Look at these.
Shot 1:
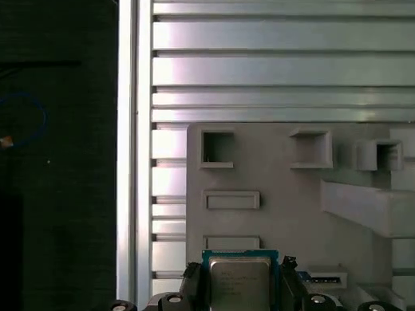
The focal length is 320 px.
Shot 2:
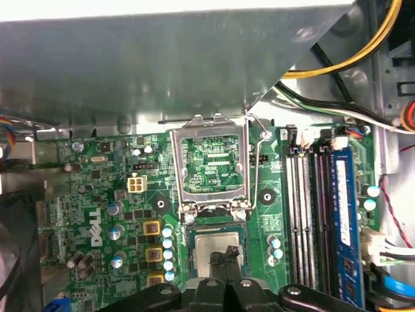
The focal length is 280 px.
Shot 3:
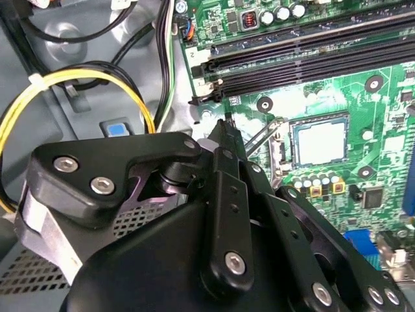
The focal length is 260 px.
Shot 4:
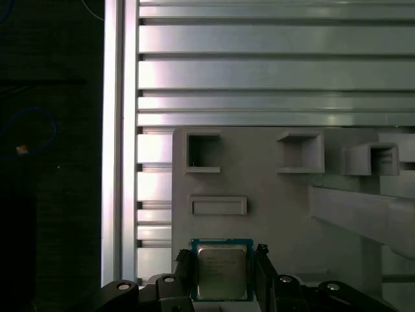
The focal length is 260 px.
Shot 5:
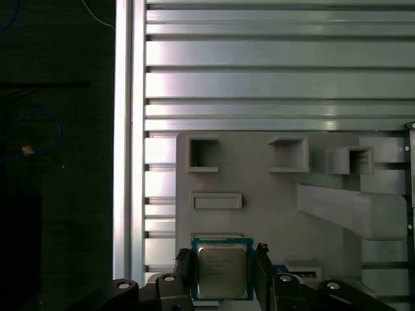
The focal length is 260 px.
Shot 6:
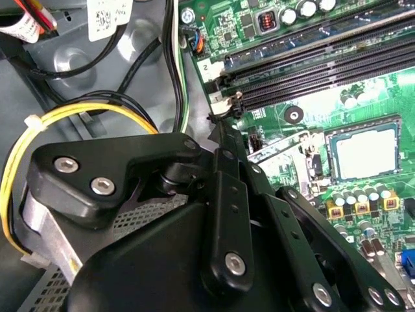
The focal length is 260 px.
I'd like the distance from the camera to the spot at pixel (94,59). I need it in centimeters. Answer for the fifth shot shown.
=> 118.9
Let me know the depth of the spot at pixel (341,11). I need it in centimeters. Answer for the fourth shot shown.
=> 28.2
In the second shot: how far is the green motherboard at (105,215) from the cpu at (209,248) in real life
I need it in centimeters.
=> 7.6
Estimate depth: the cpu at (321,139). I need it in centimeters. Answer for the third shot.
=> 19.2
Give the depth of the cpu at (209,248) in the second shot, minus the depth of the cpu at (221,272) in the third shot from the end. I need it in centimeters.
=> 2.8
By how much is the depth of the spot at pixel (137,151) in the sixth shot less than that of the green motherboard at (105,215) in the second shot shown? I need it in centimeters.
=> 9.7
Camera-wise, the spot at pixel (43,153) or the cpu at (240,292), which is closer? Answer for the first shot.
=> cpu at (240,292)
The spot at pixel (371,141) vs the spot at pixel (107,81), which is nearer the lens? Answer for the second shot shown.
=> spot at pixel (107,81)
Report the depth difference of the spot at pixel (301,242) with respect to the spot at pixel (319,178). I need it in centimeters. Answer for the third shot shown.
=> -12.7
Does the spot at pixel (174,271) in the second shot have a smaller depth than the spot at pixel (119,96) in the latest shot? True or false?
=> false
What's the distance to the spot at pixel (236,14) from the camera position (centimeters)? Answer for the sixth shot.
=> 13.6
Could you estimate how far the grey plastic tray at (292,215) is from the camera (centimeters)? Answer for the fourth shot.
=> 26.5
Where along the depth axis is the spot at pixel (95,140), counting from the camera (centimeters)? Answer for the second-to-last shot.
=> 117.1
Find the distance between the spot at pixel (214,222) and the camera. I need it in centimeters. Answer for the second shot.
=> 19.2
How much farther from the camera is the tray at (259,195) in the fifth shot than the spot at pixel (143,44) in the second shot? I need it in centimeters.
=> 23.4
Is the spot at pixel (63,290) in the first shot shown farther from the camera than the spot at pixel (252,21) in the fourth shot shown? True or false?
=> true
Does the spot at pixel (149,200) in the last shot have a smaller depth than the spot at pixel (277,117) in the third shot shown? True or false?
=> true
